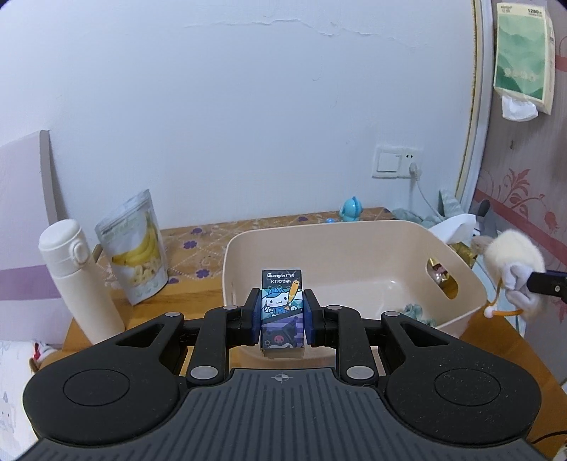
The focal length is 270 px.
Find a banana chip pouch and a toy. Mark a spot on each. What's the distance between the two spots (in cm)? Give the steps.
Banana chip pouch: pixel (128, 234), depth ≈ 34.6 cm
Toy: pixel (351, 210), depth ≈ 57.9 cm
Difference across the image ≈ 38.6 cm
Depth difference = 57.9 − 34.6 = 23.3 cm
Straight-line distance = √(difference across the image² + depth difference²) = √(38.6² + 23.3²) = 45.1 cm
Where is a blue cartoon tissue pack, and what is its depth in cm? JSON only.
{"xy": [282, 295], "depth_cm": 13.7}
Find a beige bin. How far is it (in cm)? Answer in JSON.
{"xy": [367, 266], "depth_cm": 41.5}
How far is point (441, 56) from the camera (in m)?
0.525
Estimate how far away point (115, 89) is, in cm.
39.8
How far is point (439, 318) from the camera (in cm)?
32.0
